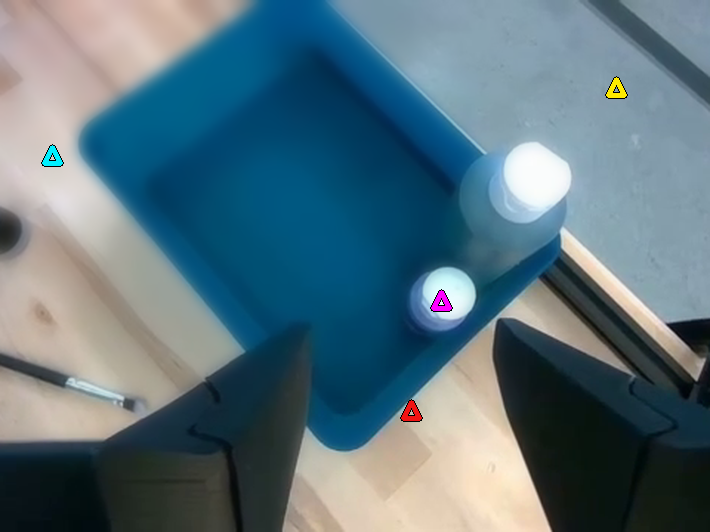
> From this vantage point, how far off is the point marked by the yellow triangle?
131.9 centimeters.
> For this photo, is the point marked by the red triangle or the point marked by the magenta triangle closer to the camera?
The point marked by the magenta triangle.
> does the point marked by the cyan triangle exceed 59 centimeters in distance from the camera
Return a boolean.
False
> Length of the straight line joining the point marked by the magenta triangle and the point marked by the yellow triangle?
138.1 centimeters.
